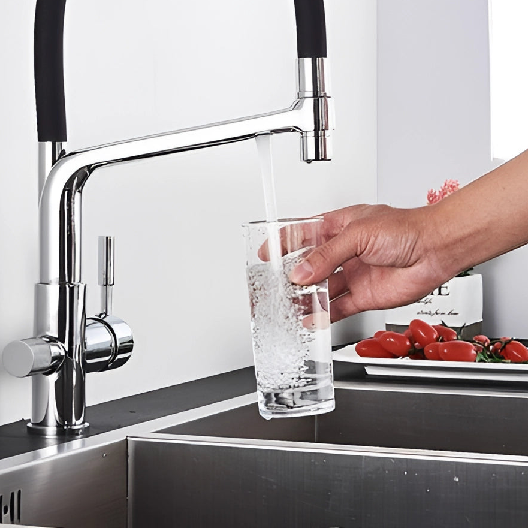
width of the clear glass of water at pixel (287, 320)?
roughly 5 cm
How big is the clear glass of water at pixel (287, 320) along its longest side?
13 cm or so.
Please determine how far apart the kitchen faucet at pixel (71, 169) and the white plate at pixel (476, 367) are.
My estimate is 50 cm.
Please identify which of the red tomato cluster and the clear glass of water at pixel (287, 320) is nearest the camera.
The clear glass of water is closer.
Check which of the white plate at pixel (476, 367) and the kitchen faucet is farther from the camera.
That would be the white plate.
Looking at this picture, how long is the white planter pot?
Probably 11 cm.
